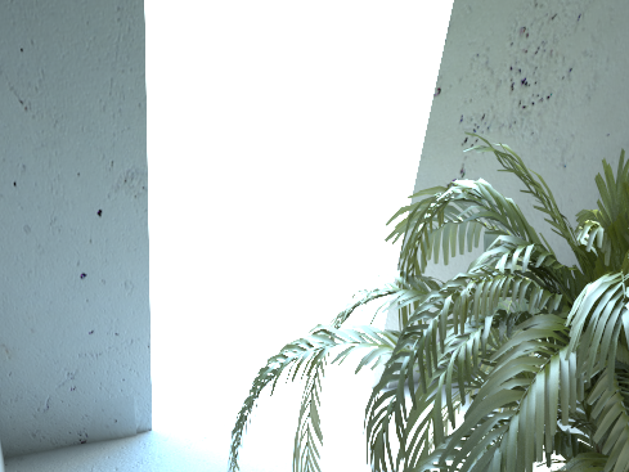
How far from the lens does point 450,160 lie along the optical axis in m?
2.80

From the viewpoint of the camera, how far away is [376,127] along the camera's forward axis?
303 cm

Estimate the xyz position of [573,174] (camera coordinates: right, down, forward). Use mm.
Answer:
(663, -159, 2978)

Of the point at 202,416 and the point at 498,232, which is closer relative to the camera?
the point at 498,232

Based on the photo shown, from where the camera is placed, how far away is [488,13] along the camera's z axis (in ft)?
8.20

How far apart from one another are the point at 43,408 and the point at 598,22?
1712 mm

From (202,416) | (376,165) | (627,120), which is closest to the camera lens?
(627,120)

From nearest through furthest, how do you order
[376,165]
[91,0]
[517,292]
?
[517,292] → [91,0] → [376,165]

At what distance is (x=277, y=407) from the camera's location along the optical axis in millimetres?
3344

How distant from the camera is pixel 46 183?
8.08ft

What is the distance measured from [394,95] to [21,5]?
1.05m

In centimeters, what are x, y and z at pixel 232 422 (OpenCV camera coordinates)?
(-24, 53, 325)

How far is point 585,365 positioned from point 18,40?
125cm

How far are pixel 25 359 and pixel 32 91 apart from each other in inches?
33.6

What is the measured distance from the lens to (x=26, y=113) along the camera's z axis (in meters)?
2.31

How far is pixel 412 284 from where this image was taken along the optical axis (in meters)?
1.99

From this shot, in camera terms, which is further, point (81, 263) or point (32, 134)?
point (81, 263)

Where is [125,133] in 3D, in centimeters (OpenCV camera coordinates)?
(-41, -22, 243)

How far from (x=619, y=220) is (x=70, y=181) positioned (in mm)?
1250

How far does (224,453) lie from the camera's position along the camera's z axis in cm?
301

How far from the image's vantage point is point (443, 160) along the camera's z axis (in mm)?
2791

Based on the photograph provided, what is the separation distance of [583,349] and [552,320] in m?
0.20

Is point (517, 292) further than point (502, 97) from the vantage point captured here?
No
